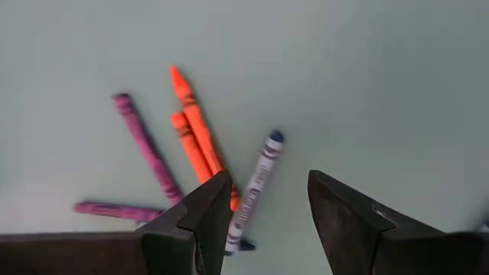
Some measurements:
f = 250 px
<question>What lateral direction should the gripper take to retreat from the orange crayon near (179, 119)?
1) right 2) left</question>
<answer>1</answer>
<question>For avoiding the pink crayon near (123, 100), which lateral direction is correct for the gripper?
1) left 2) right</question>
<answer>2</answer>
